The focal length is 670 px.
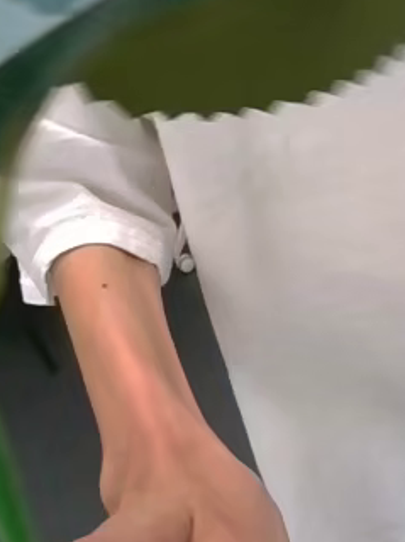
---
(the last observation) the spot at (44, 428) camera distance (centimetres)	190
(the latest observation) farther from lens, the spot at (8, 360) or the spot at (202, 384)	spot at (8, 360)
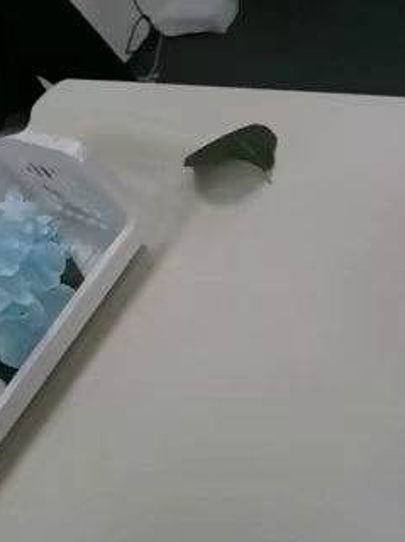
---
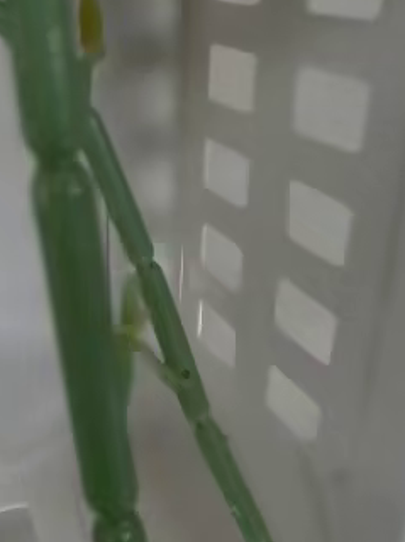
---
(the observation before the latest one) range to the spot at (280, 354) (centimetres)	48
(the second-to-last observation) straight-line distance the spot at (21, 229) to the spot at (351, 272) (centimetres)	32
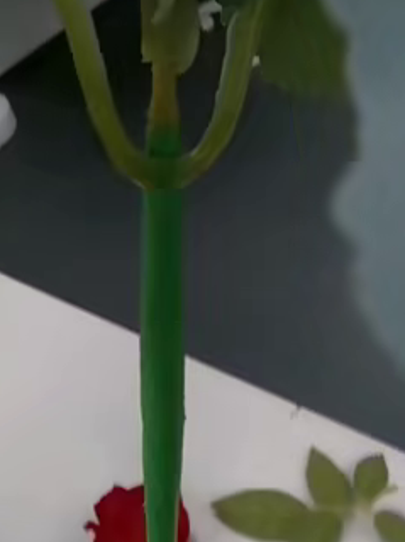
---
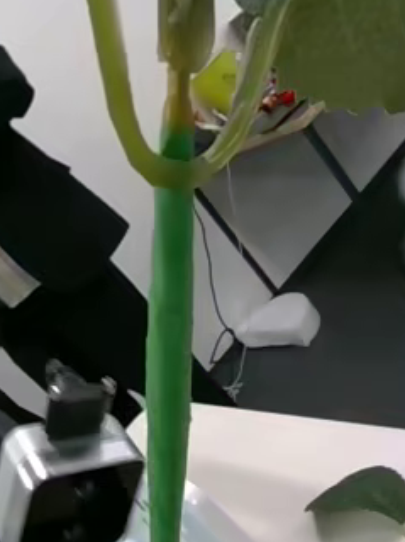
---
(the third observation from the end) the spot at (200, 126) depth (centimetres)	18
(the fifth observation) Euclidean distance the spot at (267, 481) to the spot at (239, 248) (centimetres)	201
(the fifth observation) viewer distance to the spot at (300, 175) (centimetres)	285
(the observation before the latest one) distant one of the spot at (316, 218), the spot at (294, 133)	spot at (294, 133)
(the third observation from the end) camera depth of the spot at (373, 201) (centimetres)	13
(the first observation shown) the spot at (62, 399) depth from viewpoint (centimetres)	200
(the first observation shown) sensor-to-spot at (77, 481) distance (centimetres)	168
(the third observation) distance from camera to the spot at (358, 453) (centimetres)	15
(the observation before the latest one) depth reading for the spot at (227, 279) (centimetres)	171
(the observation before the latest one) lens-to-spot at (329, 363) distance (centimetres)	149
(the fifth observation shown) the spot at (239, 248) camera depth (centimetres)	267
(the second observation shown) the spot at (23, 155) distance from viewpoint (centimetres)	68
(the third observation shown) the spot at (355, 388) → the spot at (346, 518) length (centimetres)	3
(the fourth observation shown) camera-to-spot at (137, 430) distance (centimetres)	60
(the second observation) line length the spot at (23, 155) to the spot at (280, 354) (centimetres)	36
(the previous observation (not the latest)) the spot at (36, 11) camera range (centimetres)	277
